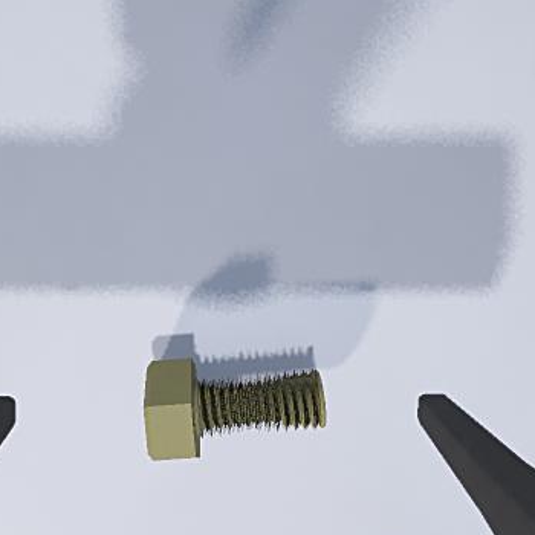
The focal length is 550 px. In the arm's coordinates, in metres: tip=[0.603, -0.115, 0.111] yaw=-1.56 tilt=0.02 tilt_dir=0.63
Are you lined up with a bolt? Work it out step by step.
Bolt: at (214, 408)
Where the gripper would land: (219, 323)
Error right in the picture ~ -0.001 m
Error up in the picture ~ -0.018 m
Picture right, in the arm's axes = (cos(yaw), sin(yaw)) = (cos(-1.56), sin(-1.56)) = (0.011, -1.000)
Picture up, in the arm's axes = (-sin(yaw), cos(yaw)) = (1.000, 0.011)
Move = error right * picture right + error up * picture up = -0.001 * (0.011, -1.000) + (-0.018) * (1.000, 0.011) = (-0.018, 0.001) m
Target = tip + move = (0.603, -0.115) + (-0.018, 0.001) = (0.585, -0.114) m
Length of the move = sqrt((-0.018)**2 + 0.001**2) = 0.018 m
Lined up (within 0.02 m)? 0.018 < 0.02, so yes
